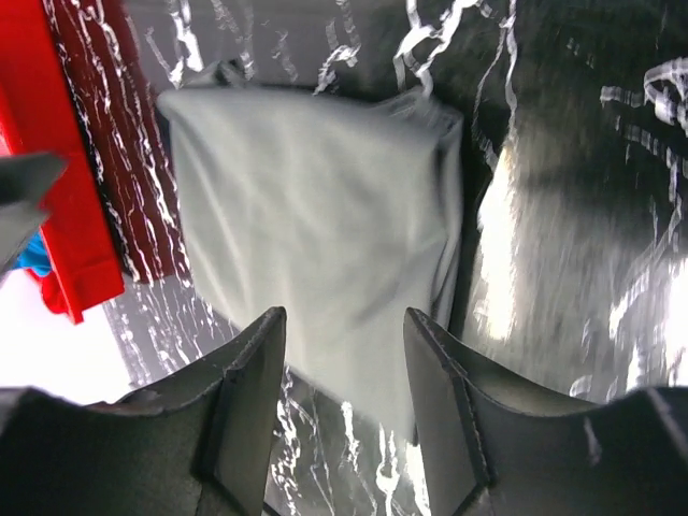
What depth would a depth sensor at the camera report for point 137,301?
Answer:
62.7 centimetres.
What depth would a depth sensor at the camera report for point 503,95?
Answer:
17.2 centimetres.
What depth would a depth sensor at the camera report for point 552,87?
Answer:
15.9 centimetres.
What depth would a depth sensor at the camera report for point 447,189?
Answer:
18.8 centimetres.
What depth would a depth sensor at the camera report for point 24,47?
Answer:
44.9 centimetres.
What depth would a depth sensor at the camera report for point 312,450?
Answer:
41.1 centimetres.
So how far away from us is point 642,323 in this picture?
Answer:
16.8 centimetres.
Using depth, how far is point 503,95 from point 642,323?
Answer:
10.8 centimetres.
